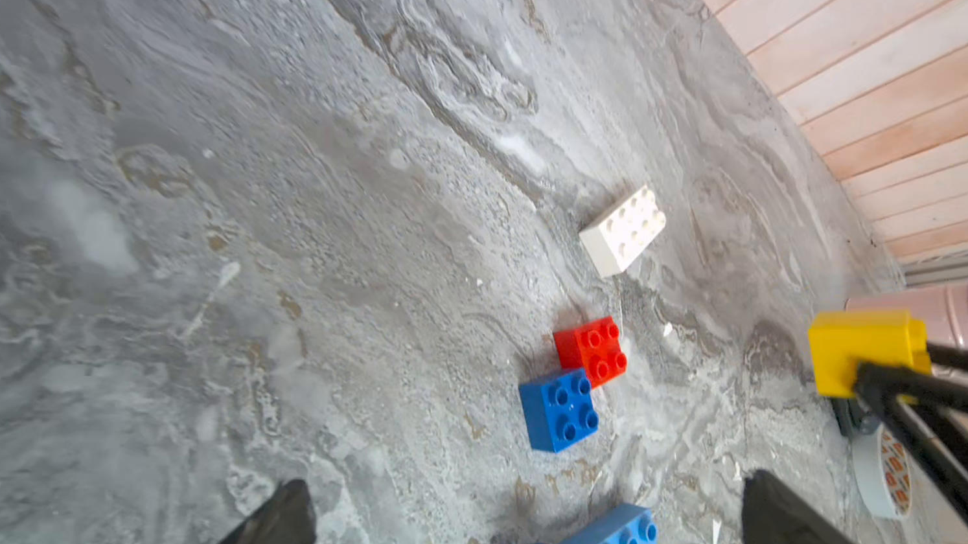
Operator: How far left or right should I steer the arm to line up with the small square yellow plastic brick (metres)? Roughly is fine.
Robot: Right: 0.15 m
Operator: How far ahead along the tool axis is the small square yellow plastic brick from the TCP (metres)? Roughly is fine.
Robot: 0.09 m
